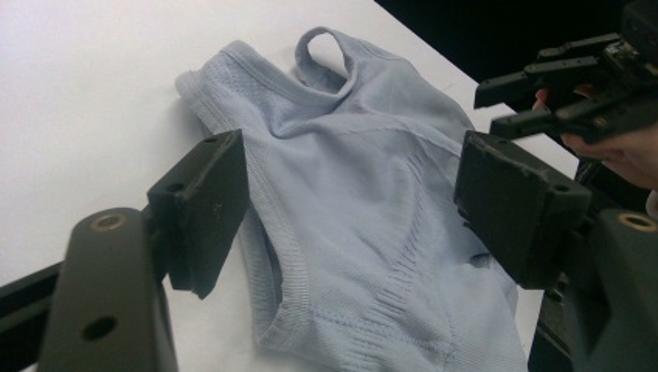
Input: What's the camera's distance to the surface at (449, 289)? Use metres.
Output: Close to 0.23 m.
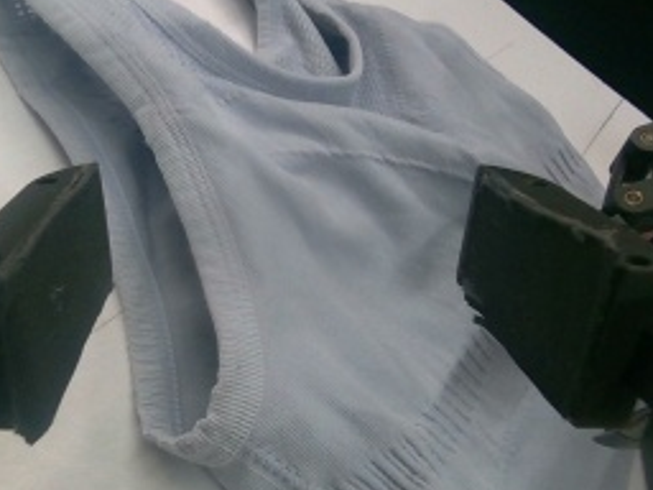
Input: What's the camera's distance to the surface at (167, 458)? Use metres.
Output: Close to 0.16 m.
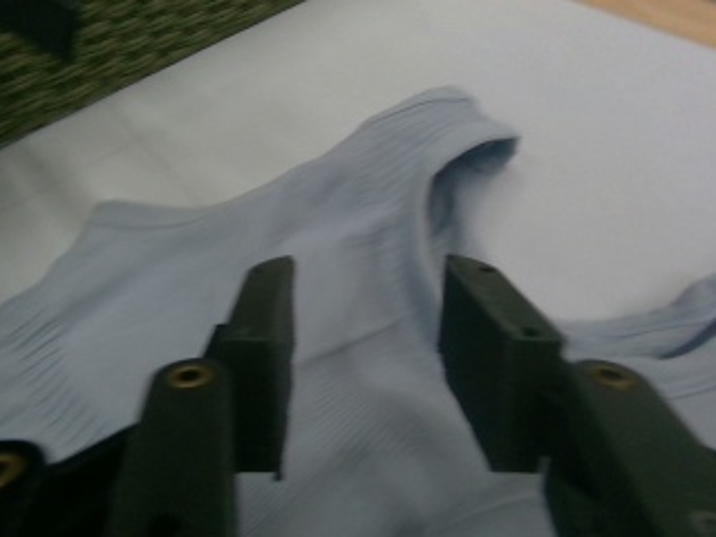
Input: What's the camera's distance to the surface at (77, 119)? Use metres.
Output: Close to 0.30 m.
